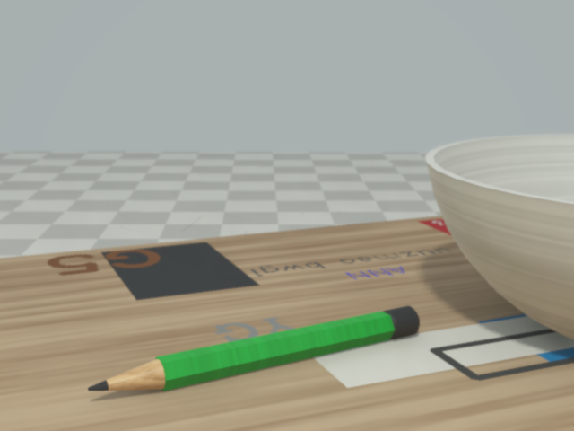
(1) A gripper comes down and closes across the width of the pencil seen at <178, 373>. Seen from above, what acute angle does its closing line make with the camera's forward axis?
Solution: Approximately 30 degrees.
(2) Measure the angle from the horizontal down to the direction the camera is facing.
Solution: Approximately 13 degrees.
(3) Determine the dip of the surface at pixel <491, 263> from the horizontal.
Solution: Approximately 56 degrees.
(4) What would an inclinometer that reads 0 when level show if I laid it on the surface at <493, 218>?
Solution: Approximately 75 degrees.
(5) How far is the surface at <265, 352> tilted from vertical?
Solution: Approximately 30 degrees.
